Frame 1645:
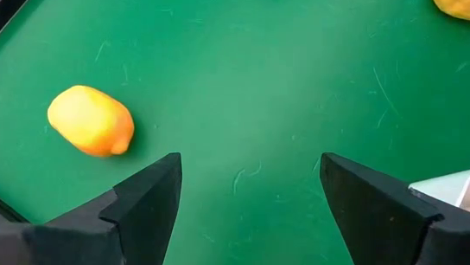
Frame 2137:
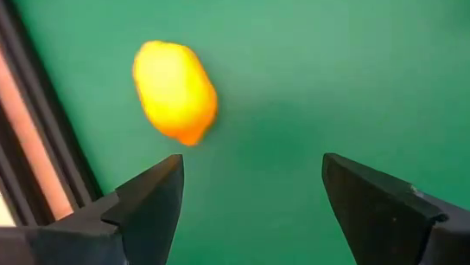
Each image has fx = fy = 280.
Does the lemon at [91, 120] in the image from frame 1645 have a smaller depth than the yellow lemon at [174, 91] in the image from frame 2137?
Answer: no
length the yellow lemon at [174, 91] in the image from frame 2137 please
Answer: around 8cm
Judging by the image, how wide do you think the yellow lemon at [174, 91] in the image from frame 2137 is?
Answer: around 5cm
